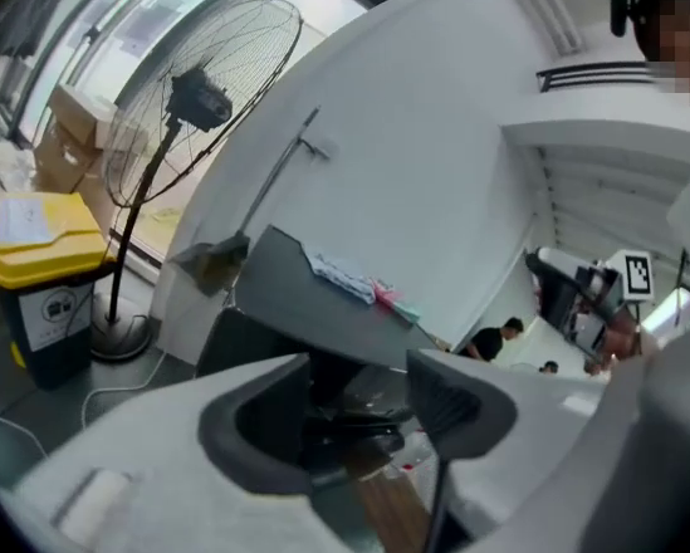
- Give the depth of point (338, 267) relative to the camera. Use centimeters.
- 52.8 cm or so.
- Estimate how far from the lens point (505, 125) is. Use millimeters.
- That's 866 mm.
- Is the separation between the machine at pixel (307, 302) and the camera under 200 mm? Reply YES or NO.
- NO
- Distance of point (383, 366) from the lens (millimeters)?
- Maybe 245 mm.
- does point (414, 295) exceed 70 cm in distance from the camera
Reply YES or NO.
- YES
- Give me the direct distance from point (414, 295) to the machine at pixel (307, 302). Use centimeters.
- I'd say 114.7 cm.
